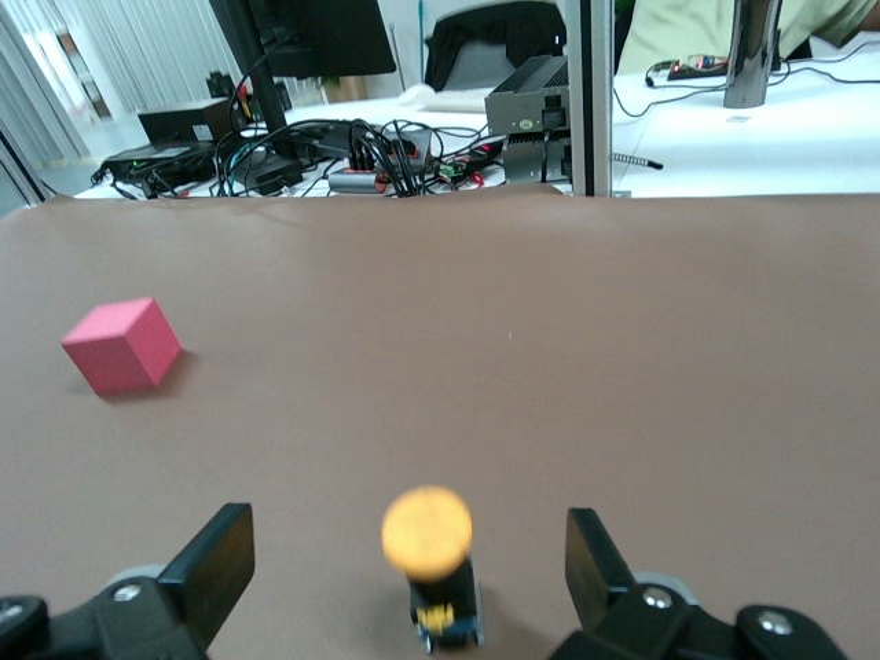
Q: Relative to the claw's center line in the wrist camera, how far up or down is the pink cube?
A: A correction of 2.8 centimeters up.
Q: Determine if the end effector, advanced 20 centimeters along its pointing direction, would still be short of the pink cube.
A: Yes.
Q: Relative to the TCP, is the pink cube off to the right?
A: No.
